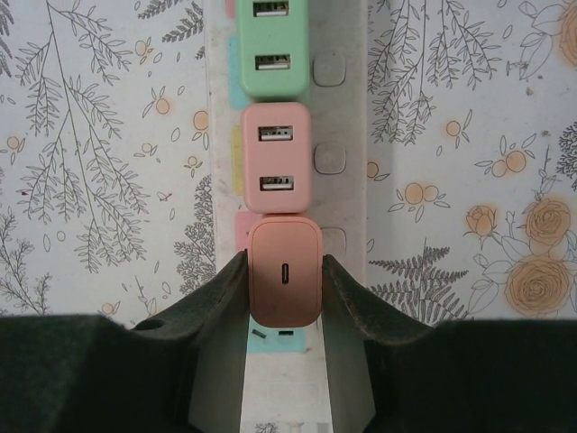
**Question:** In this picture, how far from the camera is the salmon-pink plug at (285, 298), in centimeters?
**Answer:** 13.3 cm.

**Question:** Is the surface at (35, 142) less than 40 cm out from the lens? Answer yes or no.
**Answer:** Yes.

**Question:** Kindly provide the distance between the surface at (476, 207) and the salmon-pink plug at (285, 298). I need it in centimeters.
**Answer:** 14.3 cm.

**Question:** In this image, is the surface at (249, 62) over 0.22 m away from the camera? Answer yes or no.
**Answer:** No.

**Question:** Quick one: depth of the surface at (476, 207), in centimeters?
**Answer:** 21.2 cm.

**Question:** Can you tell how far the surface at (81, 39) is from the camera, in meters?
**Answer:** 0.202 m.

